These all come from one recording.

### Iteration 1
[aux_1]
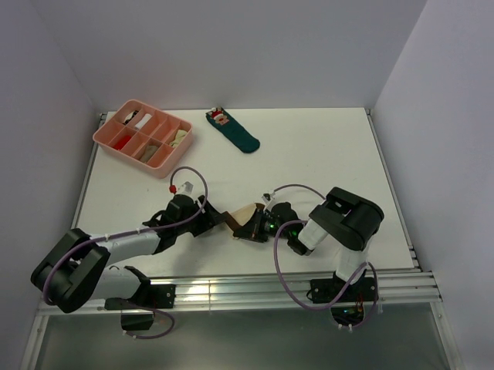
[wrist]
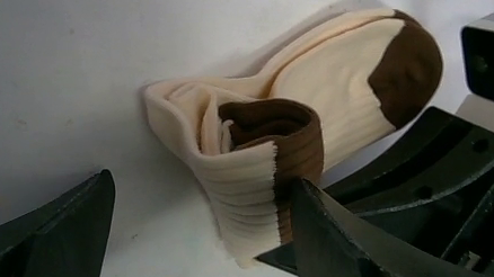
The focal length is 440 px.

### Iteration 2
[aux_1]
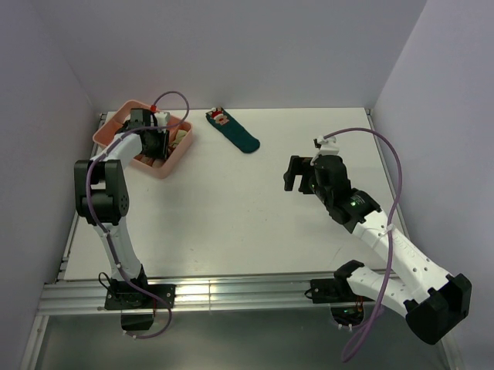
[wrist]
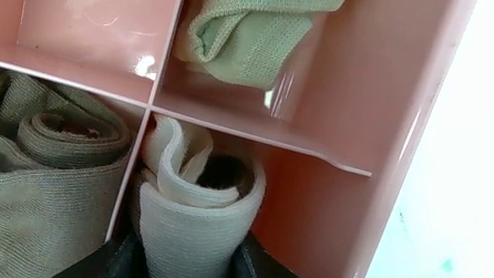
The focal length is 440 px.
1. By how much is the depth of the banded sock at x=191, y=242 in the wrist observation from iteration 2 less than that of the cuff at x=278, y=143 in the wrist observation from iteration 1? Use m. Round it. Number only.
0.02
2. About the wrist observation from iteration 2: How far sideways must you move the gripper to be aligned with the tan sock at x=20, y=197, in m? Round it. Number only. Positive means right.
-0.05
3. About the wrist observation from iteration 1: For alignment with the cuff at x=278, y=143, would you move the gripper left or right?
right
